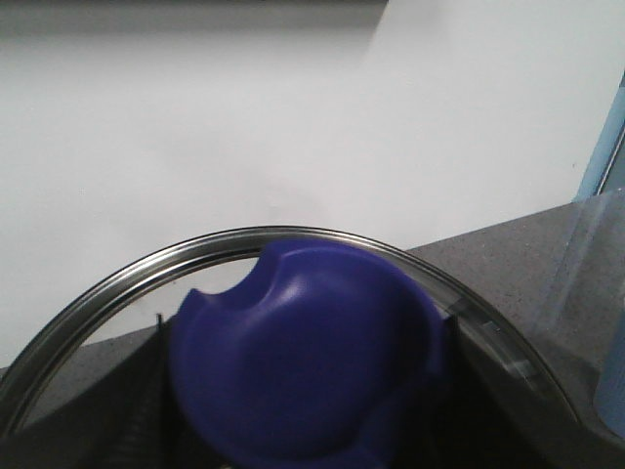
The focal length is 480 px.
Camera-to-spot at (523, 320) range, in m?

0.496

depth from camera for the spot at (606, 249)
(in m)

0.615

What's the distance to the spot at (210, 247) from the camera position, in m?

0.183

From where this photo was taken, how far away is the spot at (161, 394), in m?

0.096

